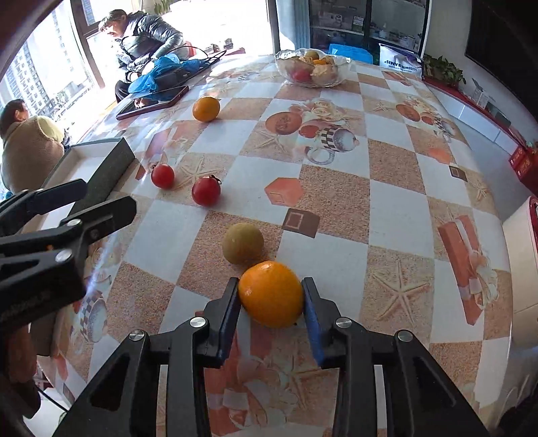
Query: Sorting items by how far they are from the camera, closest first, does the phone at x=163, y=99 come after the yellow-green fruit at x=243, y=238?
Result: yes
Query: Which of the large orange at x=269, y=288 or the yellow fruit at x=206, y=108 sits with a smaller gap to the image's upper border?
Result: the yellow fruit
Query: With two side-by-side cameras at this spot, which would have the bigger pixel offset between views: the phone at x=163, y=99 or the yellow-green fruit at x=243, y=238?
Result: the yellow-green fruit
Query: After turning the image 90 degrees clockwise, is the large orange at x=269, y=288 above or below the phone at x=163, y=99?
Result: below
